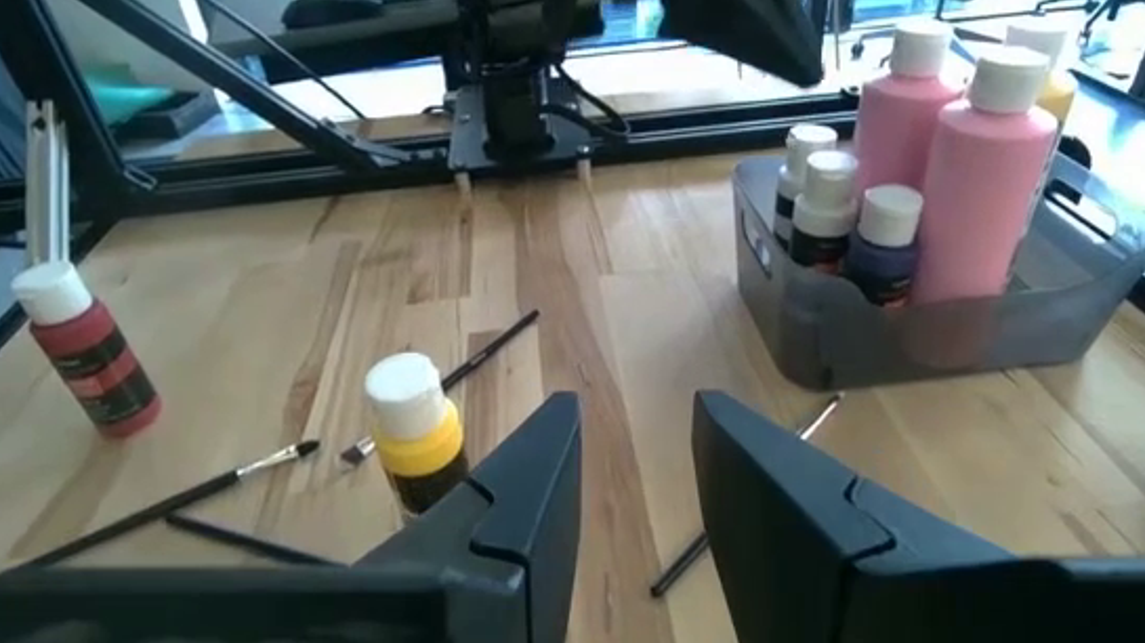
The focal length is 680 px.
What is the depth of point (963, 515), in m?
0.302
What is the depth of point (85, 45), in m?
2.964
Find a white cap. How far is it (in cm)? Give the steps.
Pixel: (49, 286)
Edge pixels: (34, 265), (69, 318)
Apparent size = sqrt((69 - 34)^2 + (318 - 265)^2) = 64 px
Physical size: about 3.1 cm
Distance = focal length * physical size / apparent size = 680 * 3.1 / 64 = 32.9 cm
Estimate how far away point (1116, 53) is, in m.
3.038
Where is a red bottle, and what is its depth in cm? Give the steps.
Pixel: (72, 326)
Edge pixels: (31, 268), (143, 428)
Apparent size = sqrt((143 - 31)^2 + (428 - 268)^2) = 195 px
Physical size: about 10.1 cm
Distance = focal length * physical size / apparent size = 680 * 10.1 / 195 = 35.2 cm
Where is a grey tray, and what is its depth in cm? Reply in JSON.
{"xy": [847, 343], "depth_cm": 34.7}
